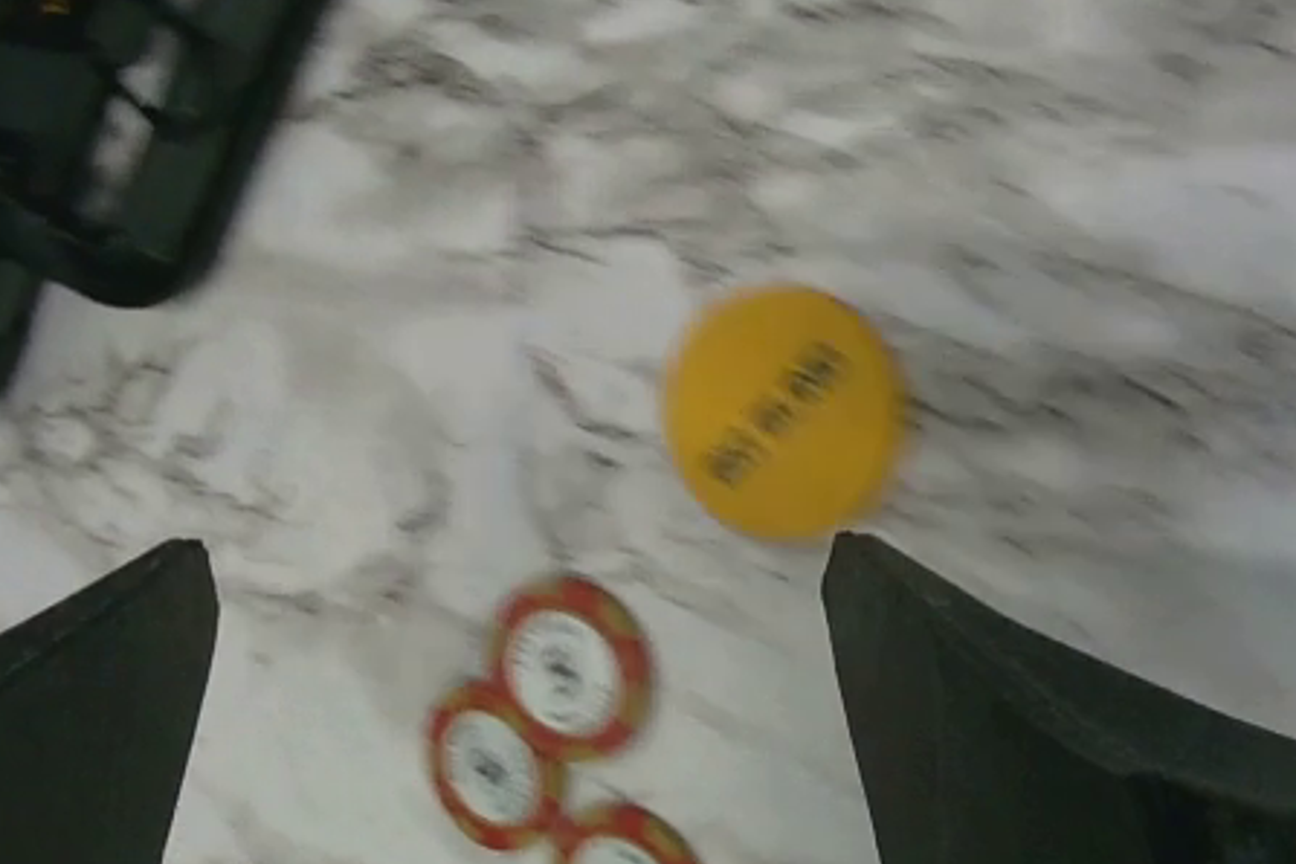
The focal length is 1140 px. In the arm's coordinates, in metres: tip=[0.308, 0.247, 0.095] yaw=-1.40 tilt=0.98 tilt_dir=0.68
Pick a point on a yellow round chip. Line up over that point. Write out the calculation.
Yellow round chip: at (784, 410)
Where the gripper would land: (780, 496)
Gap right in the picture ≈ 0.001 m
Gap up in the picture ≈ 0.016 m
Picture right, in the arm's axes = (cos(yaw), sin(yaw)) = (cos(-1.40), sin(-1.40)) = (0.170, -0.985)
Picture up, in the arm's axes = (-sin(yaw), cos(yaw)) = (0.985, 0.170)
Move = gap right * picture right + gap up * picture up = 0.001 * (0.170, -0.985) + 0.016 * (0.985, 0.170) = (0.016, 0.002) m
Goal = tip + move = (0.308, 0.247) + (0.016, 0.002) = (0.324, 0.249) m
Length of the move = sqrt(0.016^2 + 0.002^2) = 0.016 m
Lined up already (within 0.02 m)? 0.016 < 0.02, so yes
